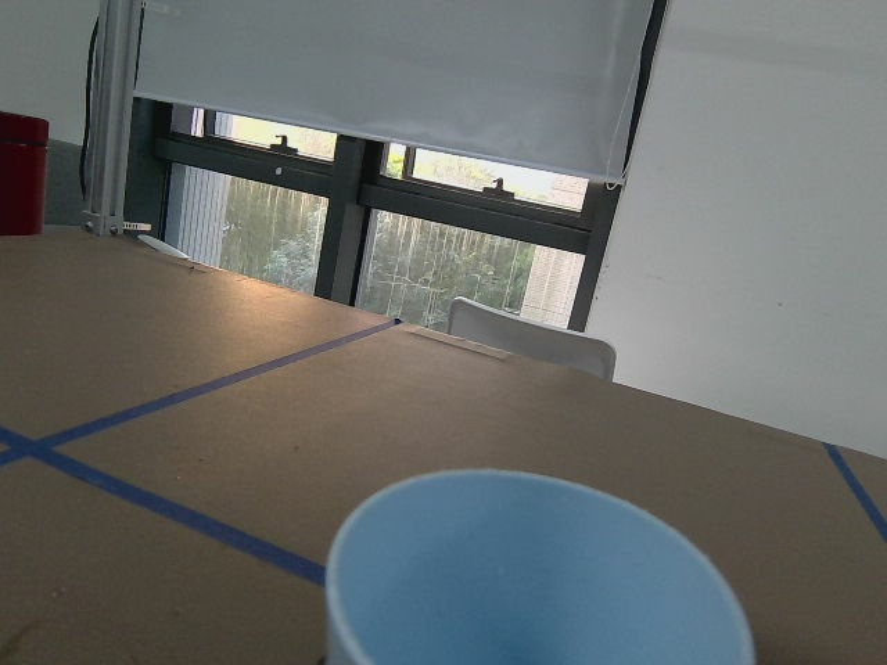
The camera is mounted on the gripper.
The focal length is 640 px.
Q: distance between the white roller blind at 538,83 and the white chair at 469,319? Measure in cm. Roughly 93.7 centimeters
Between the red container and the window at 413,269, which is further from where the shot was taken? The window
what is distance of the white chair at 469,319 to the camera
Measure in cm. Roughly 122.9 centimeters
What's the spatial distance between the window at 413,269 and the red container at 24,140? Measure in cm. Roughly 153.5 centimeters
